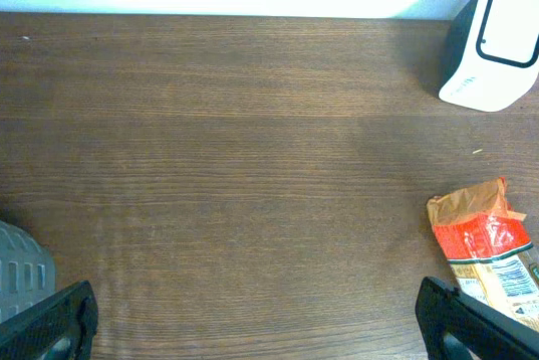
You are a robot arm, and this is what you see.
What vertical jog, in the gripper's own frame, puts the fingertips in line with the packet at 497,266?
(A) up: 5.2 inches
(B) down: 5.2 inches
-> B
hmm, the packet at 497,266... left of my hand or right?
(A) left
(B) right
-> B
